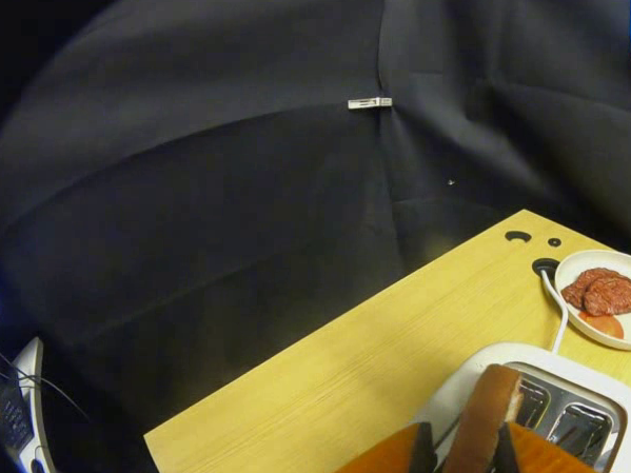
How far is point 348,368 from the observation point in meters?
0.367

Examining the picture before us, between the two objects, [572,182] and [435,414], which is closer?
[435,414]

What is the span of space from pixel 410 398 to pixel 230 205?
49.2 cm

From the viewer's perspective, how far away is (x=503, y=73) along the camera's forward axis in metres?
0.542

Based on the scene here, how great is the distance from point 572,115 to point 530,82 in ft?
0.364

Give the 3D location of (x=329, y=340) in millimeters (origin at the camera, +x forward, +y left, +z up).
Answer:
(417, -12, -146)

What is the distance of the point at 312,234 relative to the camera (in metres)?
0.744

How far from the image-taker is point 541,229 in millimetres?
548

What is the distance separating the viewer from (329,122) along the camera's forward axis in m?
0.663

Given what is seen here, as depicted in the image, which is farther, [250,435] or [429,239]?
[429,239]

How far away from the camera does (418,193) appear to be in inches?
31.21

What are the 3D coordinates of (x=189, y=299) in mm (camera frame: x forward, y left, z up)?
(664, 268, -125)

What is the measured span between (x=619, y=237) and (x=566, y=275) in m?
0.197

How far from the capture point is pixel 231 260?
0.682 m

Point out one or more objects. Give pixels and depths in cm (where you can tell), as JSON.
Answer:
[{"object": "white cord", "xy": [559, 317]}, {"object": "white toaster", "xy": [559, 407], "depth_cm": 12.3}, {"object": "wooden worktop", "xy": [333, 386], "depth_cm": 34.8}]

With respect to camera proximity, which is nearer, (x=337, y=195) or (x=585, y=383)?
(x=585, y=383)

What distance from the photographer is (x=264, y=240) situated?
700 millimetres

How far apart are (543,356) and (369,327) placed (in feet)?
0.921
